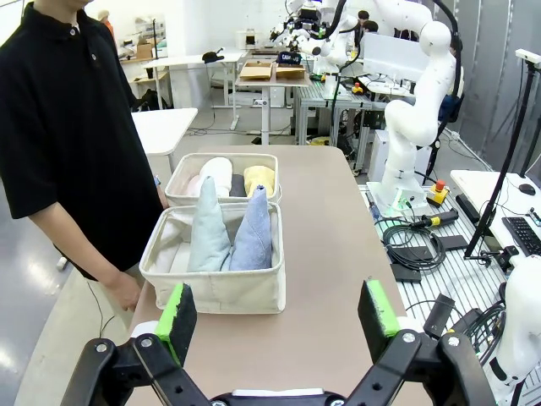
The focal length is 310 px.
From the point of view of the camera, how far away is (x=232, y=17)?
3.77 m

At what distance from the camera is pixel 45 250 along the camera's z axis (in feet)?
6.18

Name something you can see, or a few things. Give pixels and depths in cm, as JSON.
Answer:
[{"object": "cone bin", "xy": [215, 291], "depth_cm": 56.6}]

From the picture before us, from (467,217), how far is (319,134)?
2.35m

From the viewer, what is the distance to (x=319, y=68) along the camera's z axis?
9.602 feet

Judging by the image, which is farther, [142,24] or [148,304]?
[142,24]

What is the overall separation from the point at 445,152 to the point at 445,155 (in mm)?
78

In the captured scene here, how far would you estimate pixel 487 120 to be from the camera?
10.227 feet

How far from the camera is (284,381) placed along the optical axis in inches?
19.45

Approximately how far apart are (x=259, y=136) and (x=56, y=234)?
3209 millimetres

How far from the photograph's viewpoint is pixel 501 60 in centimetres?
258.4

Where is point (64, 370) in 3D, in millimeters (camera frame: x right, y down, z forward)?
(-1074, 860, 1183)

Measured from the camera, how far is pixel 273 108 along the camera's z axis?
4296 millimetres

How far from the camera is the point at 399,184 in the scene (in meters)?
1.07

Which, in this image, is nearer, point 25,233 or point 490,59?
point 25,233

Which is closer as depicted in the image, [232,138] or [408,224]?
[408,224]

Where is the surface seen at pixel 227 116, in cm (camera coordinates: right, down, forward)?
(-58.0, -126.0, 411.5)

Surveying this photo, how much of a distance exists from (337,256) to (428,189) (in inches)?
27.58
